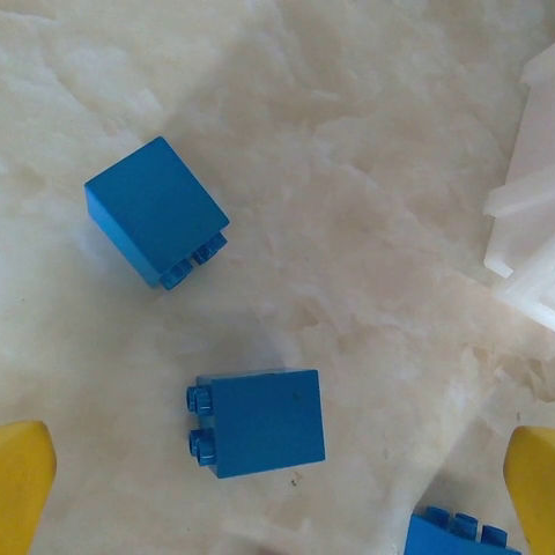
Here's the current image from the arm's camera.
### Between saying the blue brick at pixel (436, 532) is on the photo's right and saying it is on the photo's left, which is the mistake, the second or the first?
the second

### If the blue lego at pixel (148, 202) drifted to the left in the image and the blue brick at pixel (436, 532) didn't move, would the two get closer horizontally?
no

